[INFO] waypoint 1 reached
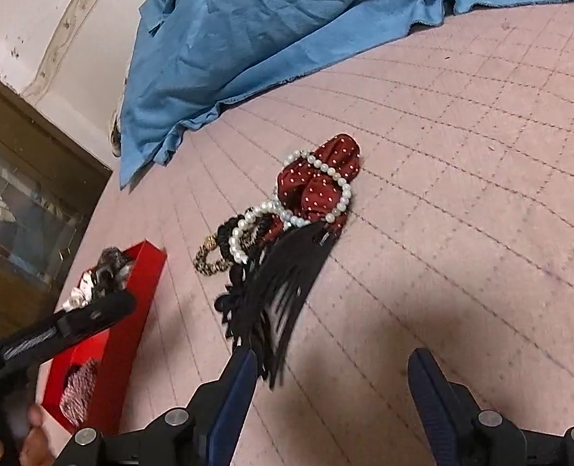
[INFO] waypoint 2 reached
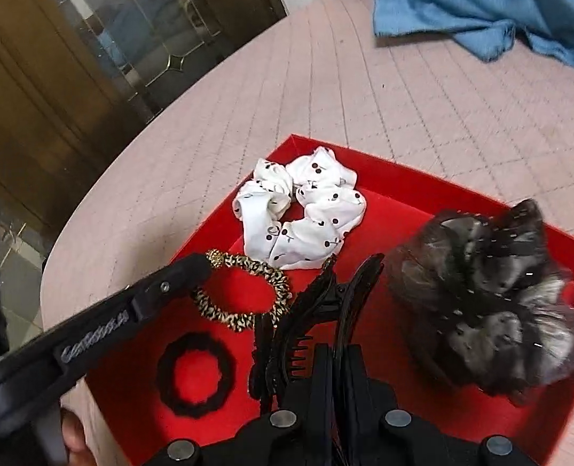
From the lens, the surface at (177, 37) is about 30.8 in away.
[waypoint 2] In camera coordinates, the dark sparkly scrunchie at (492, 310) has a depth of 4.2 in.
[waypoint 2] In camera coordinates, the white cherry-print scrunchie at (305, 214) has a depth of 8.0 in.
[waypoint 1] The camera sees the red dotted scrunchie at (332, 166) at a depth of 9.1 in.
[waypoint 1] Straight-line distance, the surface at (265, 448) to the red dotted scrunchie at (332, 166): 7.5 in.
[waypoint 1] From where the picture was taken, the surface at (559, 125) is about 6.0 in away.
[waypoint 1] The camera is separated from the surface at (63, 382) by 15.3 in.
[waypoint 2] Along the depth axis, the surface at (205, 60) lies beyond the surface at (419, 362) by 29.2 in.
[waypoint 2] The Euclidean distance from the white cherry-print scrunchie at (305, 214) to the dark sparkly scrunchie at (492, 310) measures 4.9 in.
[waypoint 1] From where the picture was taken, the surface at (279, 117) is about 15.6 in away.
